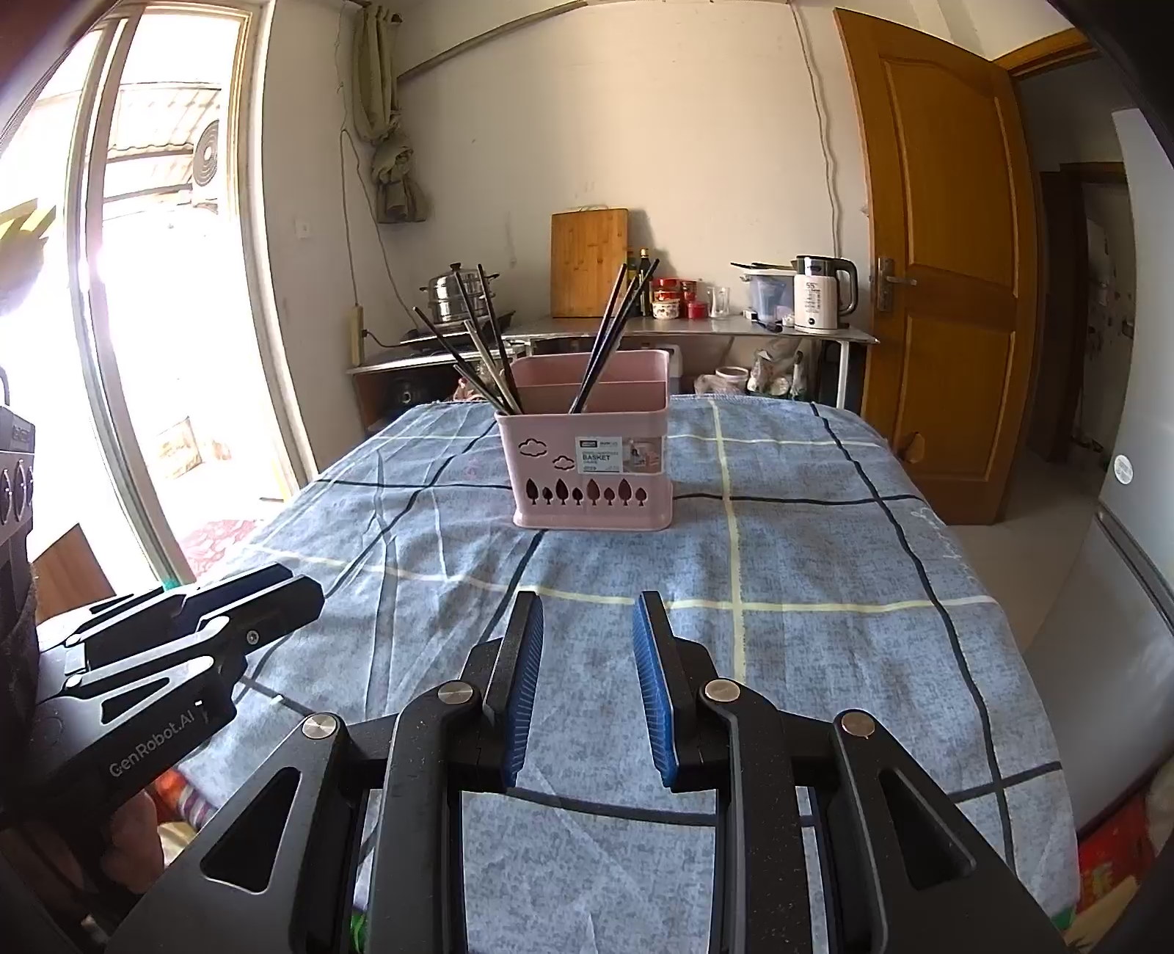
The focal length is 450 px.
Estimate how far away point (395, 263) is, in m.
1.672
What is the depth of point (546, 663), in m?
0.273
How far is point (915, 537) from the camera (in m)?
0.323
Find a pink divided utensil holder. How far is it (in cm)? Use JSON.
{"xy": [593, 468], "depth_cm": 38.4}
